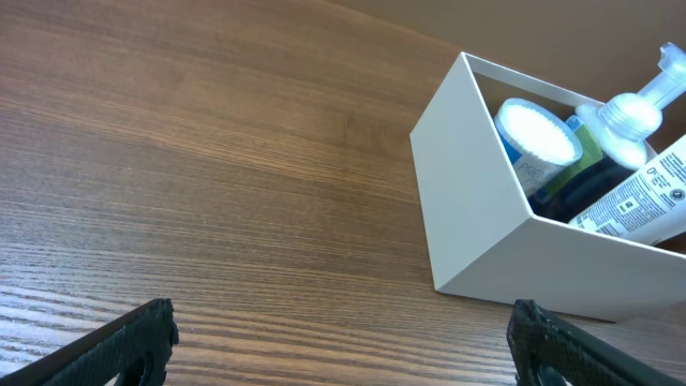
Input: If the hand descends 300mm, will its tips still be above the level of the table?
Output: No
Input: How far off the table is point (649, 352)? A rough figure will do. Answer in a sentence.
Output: It's 0mm up.
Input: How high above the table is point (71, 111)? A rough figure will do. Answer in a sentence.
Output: It's 0mm up.
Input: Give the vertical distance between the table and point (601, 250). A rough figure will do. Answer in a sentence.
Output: It's 90mm up.
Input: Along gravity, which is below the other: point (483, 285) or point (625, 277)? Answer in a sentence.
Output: It's point (483, 285).
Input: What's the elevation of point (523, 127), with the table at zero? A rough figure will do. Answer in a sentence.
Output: It's 82mm up.
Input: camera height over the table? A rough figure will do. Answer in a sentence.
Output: The camera is at 216mm.
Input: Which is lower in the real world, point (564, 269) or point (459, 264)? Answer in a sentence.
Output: It's point (459, 264).
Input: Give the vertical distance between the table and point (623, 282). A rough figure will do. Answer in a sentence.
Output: Its height is 60mm.
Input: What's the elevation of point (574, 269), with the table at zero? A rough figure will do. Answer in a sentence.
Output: Its height is 64mm.
